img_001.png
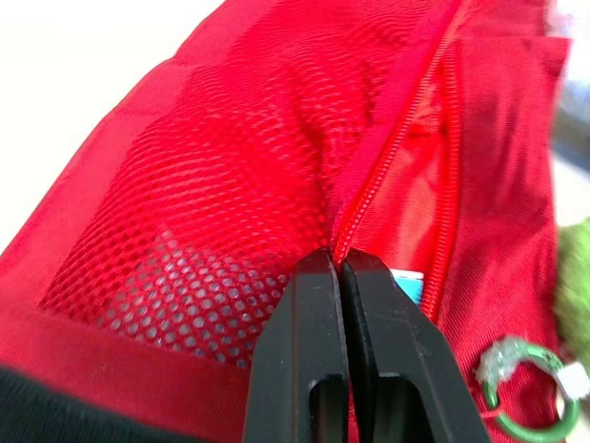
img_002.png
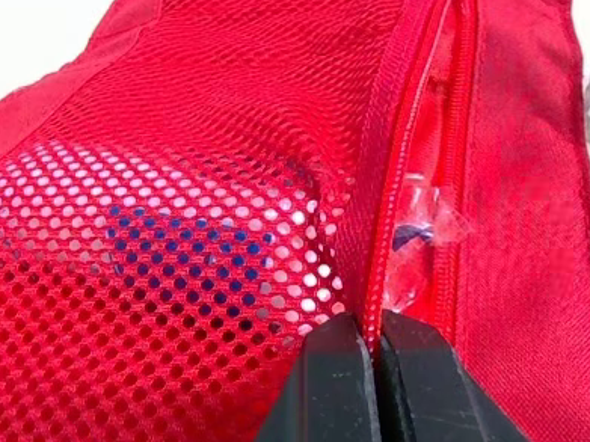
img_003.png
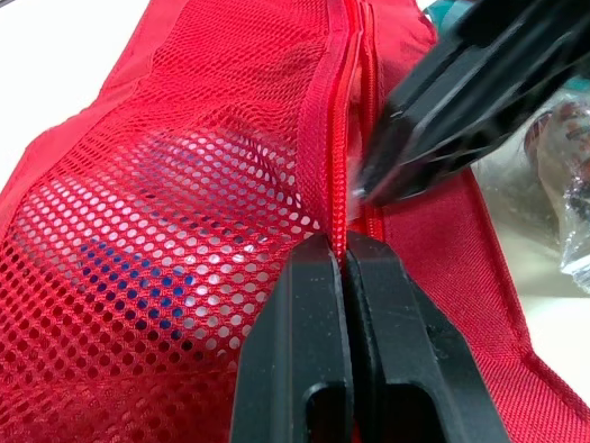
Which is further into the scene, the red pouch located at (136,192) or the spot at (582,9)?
the red pouch located at (136,192)
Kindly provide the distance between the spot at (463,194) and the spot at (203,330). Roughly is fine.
~101 millimeters
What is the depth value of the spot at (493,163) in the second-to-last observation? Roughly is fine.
~153 millimeters
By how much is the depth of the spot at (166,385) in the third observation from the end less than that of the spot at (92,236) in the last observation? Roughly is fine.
38 millimeters
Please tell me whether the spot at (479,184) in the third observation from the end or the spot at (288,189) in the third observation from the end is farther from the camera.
the spot at (479,184) in the third observation from the end
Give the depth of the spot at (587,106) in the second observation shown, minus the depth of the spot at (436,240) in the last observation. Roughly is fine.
53 millimeters
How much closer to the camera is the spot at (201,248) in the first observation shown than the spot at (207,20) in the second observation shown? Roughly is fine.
74 millimeters
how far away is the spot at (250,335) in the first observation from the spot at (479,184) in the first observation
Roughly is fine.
~106 millimeters
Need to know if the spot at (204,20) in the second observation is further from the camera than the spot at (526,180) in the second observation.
yes
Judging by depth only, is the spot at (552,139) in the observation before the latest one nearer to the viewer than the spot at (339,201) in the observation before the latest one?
no
